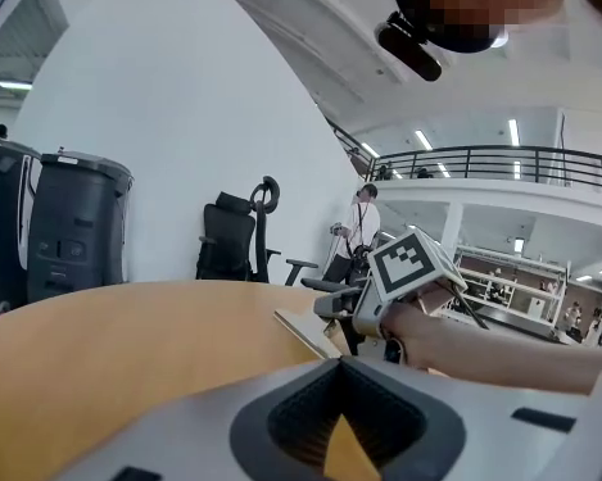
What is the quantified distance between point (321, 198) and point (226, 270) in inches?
56.79

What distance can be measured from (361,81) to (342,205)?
4901 millimetres

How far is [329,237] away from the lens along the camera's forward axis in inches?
104.21

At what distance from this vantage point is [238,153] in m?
1.824

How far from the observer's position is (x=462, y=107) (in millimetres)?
3197

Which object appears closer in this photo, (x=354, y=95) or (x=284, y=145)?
(x=284, y=145)

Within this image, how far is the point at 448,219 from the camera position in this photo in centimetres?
299.3

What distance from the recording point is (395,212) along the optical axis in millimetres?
5502

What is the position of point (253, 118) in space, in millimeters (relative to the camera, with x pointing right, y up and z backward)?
(-507, 1222, -1825)

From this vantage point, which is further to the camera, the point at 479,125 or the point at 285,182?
the point at 479,125

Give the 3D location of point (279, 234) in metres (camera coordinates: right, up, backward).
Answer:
(-0.248, 0.074, -2.220)

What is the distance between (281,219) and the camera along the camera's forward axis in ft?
7.256

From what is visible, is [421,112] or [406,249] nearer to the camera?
[406,249]

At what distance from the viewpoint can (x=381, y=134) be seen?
6188 mm

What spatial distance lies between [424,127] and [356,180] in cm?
470.8

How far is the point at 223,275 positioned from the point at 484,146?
16.549 ft

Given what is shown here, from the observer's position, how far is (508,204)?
84.14 inches
